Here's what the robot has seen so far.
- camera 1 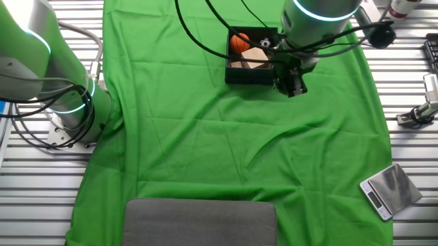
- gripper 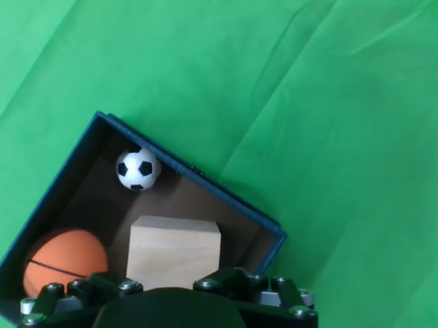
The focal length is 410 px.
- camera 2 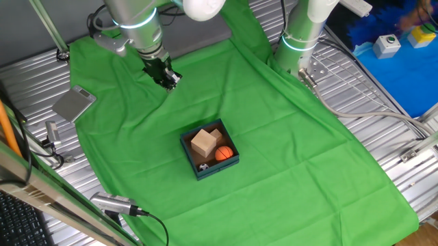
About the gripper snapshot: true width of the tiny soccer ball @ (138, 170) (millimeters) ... 33
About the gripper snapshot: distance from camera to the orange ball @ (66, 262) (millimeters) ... 280
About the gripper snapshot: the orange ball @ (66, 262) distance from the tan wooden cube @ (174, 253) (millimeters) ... 75
